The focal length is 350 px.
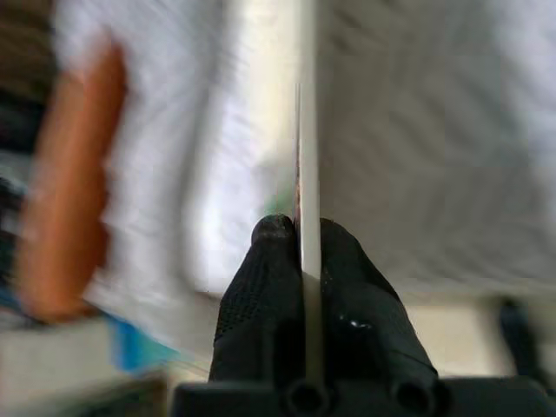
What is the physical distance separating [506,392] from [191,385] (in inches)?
2.03

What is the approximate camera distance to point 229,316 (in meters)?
0.06

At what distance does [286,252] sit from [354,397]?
29 millimetres

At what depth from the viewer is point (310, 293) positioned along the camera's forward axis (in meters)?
0.07

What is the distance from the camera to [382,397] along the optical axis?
5.7cm

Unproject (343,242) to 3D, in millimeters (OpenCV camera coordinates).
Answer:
(14, 8, 74)

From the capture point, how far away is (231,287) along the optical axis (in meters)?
0.07

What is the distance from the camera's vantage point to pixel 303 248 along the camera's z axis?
0.07 metres

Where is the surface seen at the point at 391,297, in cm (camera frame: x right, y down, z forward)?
(2.1, 1.7, 6.5)

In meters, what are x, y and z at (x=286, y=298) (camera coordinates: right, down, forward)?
(0.001, 0.016, 0.062)

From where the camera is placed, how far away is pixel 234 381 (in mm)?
62

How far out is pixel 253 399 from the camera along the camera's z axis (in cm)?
5.6

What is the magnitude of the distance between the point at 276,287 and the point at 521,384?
0.142 feet

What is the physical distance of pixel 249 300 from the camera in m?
0.06

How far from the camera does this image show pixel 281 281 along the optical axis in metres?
0.07
